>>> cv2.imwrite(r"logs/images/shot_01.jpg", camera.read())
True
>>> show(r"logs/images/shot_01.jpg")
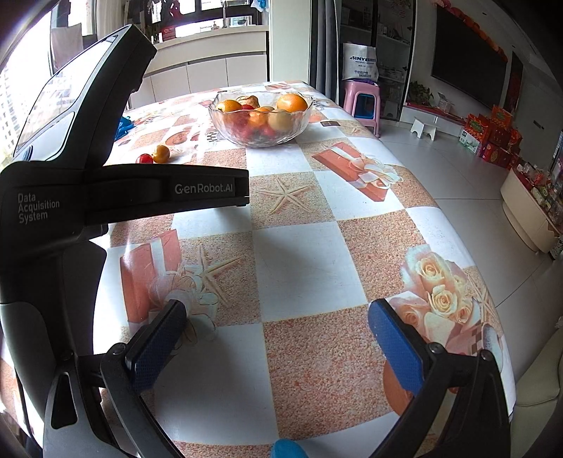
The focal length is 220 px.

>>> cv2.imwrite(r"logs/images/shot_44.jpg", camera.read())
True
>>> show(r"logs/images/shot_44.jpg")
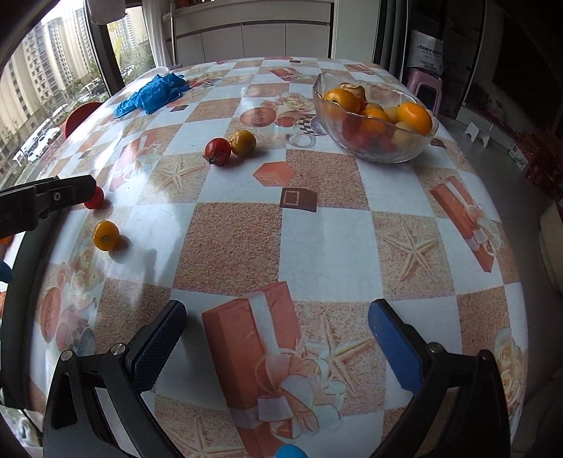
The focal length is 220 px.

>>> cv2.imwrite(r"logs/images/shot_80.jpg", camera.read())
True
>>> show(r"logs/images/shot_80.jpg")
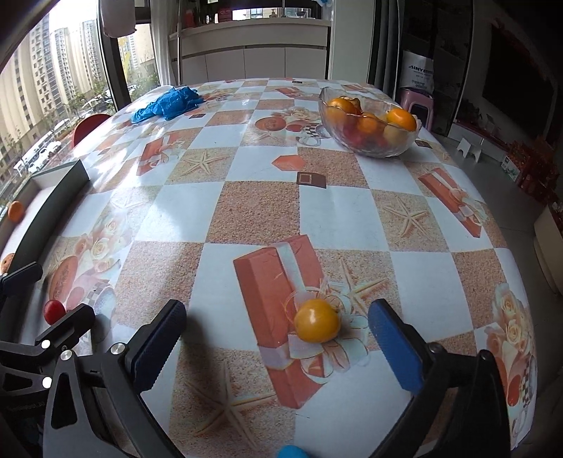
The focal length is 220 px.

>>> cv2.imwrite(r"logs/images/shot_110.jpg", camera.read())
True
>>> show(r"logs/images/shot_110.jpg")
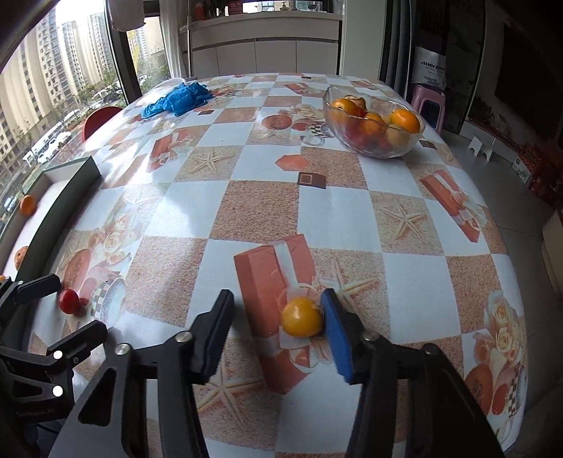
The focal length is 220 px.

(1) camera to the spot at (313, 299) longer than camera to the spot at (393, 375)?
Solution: yes
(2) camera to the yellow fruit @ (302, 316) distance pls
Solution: Maybe 10.3 cm.
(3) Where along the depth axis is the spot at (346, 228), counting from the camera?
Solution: Roughly 15.8 cm from the viewpoint.
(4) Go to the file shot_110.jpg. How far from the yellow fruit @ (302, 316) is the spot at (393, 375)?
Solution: They're about 5.6 cm apart.
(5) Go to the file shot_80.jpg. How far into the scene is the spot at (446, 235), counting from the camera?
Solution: It's roughly 14.3 cm from the lens.
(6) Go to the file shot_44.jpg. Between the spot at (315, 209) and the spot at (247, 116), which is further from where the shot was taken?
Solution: The spot at (247, 116) sits farther back.
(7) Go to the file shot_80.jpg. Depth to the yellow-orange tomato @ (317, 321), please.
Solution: Its depth is about 9.1 cm.
